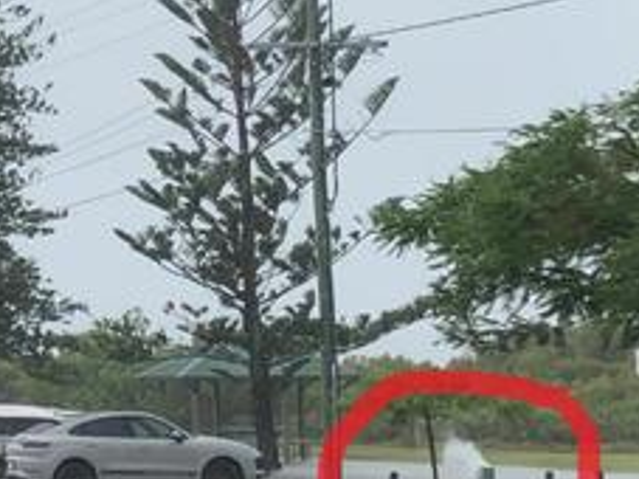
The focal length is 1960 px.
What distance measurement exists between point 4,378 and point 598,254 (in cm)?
5604

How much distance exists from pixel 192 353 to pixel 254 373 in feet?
7.79

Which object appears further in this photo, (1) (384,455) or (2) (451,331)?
(1) (384,455)

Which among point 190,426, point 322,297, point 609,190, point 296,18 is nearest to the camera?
point 609,190

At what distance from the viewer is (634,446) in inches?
2067

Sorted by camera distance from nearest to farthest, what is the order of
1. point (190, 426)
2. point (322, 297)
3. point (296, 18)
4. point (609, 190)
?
point (609, 190) < point (322, 297) < point (296, 18) < point (190, 426)

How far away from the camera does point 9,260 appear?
60.4m

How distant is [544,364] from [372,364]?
892cm

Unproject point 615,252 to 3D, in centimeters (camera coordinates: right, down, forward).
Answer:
(268, 11, 1786)

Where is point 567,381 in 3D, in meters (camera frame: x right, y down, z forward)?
(7.52, 4.31, 59.76)

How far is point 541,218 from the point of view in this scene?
18685 millimetres

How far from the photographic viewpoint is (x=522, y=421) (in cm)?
5423

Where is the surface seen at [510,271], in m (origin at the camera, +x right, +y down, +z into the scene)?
(1.89, 0.32, 19.38)

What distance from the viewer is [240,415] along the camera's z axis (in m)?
60.1

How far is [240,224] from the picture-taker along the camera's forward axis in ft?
153

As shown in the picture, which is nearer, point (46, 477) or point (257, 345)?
point (46, 477)

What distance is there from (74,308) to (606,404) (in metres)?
17.0

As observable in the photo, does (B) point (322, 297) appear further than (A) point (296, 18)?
No

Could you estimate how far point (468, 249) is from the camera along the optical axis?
19.3 meters

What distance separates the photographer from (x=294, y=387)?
5398 centimetres

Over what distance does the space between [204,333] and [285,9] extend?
8213mm

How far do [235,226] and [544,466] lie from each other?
10.2m

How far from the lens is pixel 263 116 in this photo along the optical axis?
4664 centimetres
